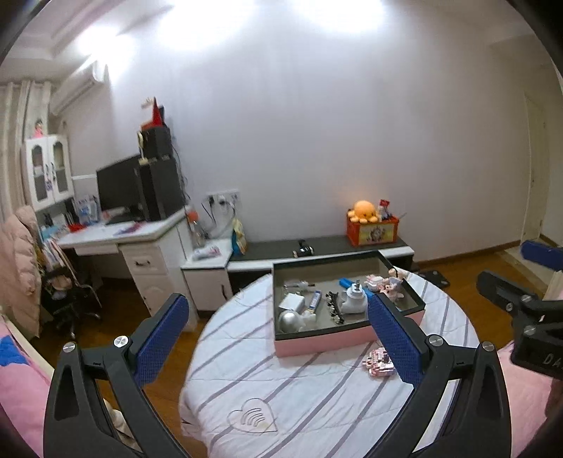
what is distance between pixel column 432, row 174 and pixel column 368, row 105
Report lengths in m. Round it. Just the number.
0.74

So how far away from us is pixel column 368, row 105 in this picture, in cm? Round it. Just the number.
120

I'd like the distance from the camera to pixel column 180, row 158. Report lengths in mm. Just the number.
1376

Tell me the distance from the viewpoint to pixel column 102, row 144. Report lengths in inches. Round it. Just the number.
52

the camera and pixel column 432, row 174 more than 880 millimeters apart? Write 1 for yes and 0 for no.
1

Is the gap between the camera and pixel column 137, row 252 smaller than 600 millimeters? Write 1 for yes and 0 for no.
0

